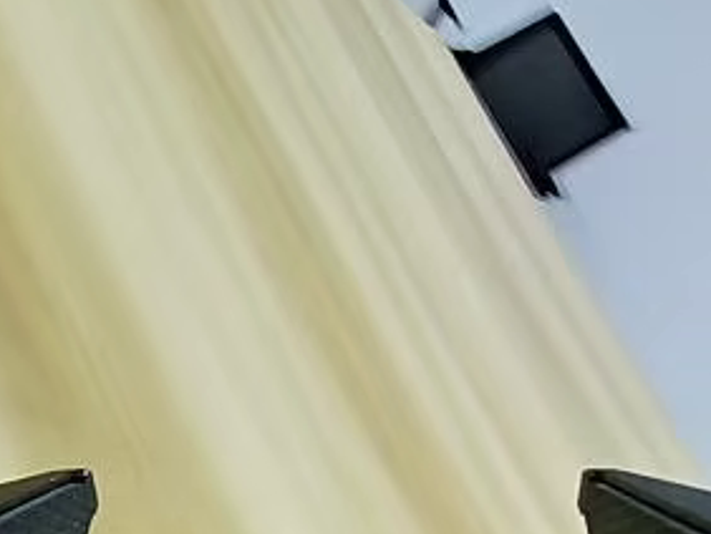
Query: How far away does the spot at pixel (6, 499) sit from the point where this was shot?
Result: Approximately 8.1 cm.
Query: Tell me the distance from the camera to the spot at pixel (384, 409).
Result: Approximately 34.0 cm.
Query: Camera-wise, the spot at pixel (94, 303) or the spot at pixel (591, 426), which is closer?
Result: The spot at pixel (94, 303) is the nearer one.
